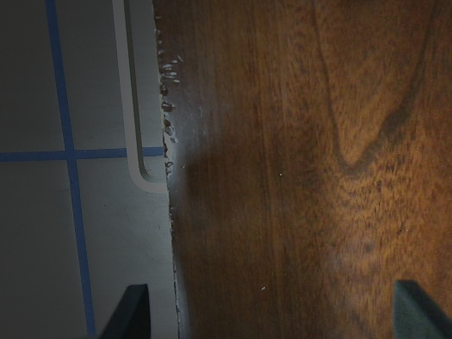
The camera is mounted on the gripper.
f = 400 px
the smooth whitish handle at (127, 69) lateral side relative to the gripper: left
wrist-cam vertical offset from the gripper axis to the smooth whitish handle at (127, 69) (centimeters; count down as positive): -10
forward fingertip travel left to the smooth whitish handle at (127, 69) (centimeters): 11
